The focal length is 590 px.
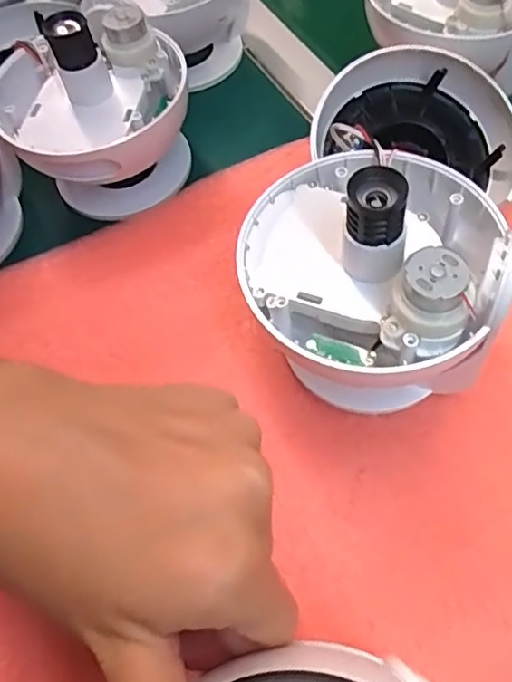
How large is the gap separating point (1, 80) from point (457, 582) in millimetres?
373

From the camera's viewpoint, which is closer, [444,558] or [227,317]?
[444,558]

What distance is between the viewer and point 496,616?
0.257 metres

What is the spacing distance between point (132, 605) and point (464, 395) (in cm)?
20.1

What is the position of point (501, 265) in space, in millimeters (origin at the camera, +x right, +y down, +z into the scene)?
(94, -29, 221)

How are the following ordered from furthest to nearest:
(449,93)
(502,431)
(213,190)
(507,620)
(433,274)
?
(213,190), (449,93), (502,431), (507,620), (433,274)

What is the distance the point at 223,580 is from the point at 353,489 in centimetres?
14.5

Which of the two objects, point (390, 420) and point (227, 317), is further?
point (227, 317)

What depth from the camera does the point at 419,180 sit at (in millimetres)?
285

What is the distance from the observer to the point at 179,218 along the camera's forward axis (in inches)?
14.87

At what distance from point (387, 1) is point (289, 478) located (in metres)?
0.299

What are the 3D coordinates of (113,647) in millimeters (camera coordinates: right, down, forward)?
(-34, 74, 155)

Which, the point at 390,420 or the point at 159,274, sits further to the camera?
the point at 159,274

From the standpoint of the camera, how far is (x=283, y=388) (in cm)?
31.4

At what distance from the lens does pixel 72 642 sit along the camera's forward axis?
27.2 cm

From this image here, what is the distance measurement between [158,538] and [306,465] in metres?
0.151

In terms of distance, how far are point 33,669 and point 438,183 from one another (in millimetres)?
281

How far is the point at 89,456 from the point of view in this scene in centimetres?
16.4

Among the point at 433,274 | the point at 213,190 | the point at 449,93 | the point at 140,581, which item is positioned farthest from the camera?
the point at 213,190

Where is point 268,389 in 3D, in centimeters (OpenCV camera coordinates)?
(0.7, 2.5, 31.6)

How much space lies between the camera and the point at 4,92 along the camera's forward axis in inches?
14.03

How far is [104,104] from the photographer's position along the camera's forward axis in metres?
0.351

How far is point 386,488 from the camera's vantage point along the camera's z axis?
28.5 cm
